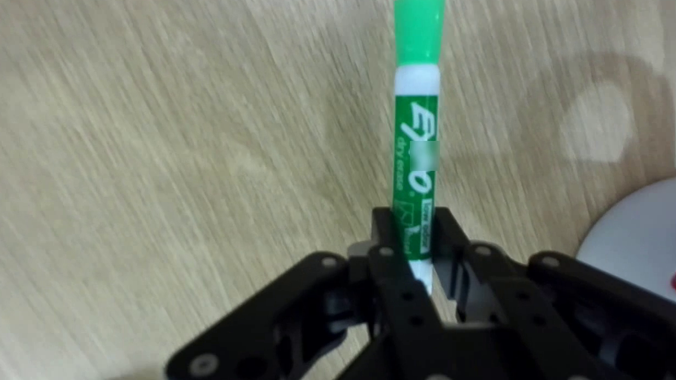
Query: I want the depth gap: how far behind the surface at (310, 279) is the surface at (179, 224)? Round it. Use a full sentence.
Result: Relative to the camera, the surface at (179, 224) is deeper than the surface at (310, 279) by 3 in.
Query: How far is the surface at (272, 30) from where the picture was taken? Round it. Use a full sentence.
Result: The z-distance from the camera to the surface at (272, 30) is 7 in.
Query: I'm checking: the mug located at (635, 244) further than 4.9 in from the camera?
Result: yes
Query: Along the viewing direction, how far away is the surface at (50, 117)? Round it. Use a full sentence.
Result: The camera sees the surface at (50, 117) at a depth of 7 in.
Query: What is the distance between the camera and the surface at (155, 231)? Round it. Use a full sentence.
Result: The z-distance from the camera to the surface at (155, 231) is 7 in.
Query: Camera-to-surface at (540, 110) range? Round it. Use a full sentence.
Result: Measured from the camera, the surface at (540, 110) is 7 in away.
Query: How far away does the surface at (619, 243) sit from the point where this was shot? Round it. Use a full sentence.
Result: The estimated depth of the surface at (619, 243) from the camera is 7 in.
